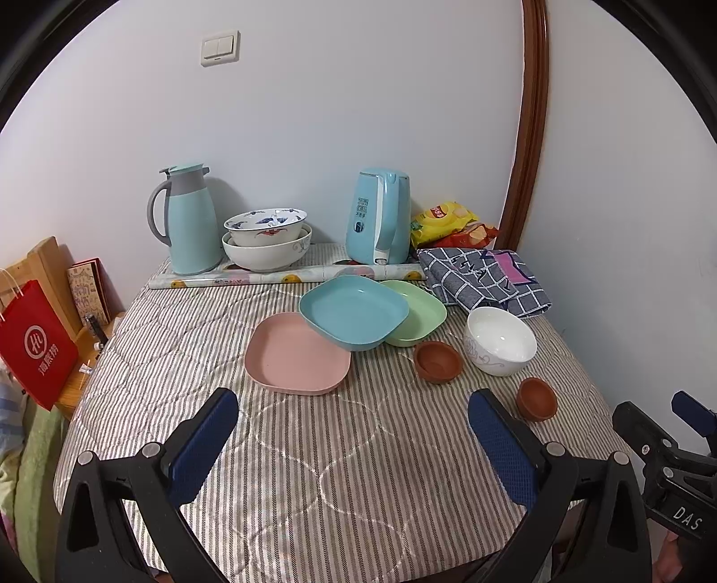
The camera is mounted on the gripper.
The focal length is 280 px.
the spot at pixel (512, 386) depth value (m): 0.359
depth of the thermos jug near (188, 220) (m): 0.472
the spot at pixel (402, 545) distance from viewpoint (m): 0.196
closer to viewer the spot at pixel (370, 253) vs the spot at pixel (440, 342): spot at pixel (440, 342)
